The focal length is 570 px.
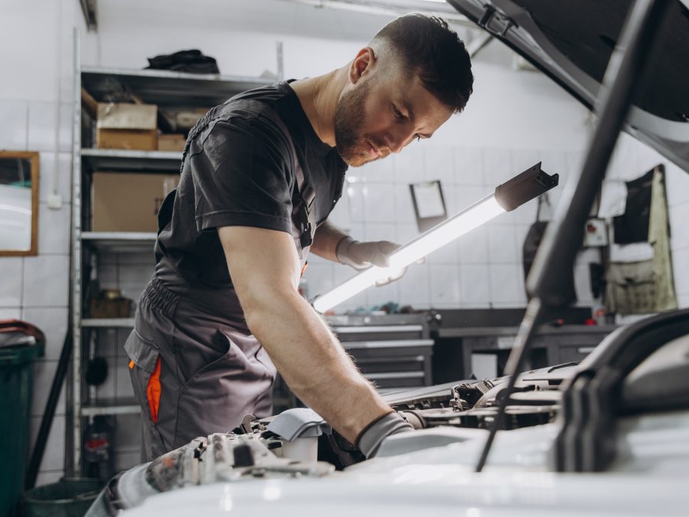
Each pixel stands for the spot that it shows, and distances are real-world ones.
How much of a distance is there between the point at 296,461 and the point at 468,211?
757 mm

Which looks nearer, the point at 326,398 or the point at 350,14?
the point at 326,398

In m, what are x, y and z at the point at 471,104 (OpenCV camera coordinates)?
(1.00, -1.20, 4.49)

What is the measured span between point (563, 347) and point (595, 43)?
8.97 ft

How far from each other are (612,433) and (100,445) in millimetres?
3245

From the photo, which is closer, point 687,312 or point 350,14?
point 687,312

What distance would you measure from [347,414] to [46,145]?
3.27 meters

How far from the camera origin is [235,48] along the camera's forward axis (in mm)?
3947

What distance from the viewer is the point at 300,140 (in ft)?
4.36

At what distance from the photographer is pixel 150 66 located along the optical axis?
3.32 meters

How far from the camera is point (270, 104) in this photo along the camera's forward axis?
51.1 inches

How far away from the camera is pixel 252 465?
1.80ft

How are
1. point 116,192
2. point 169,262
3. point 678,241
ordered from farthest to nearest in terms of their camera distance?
point 678,241, point 116,192, point 169,262

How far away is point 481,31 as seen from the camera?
4152 millimetres

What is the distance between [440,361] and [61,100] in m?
2.84

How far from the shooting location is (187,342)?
1402 mm

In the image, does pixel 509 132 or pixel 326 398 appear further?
pixel 509 132

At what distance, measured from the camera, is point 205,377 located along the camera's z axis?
55.2 inches

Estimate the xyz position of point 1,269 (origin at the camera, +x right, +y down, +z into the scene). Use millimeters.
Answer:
(-1959, 63, 3273)

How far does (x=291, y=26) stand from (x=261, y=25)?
0.22m

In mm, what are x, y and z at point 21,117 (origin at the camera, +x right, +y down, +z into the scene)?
(-1906, -835, 3380)

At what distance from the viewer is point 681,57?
98cm

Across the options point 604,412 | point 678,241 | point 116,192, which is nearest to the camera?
point 604,412
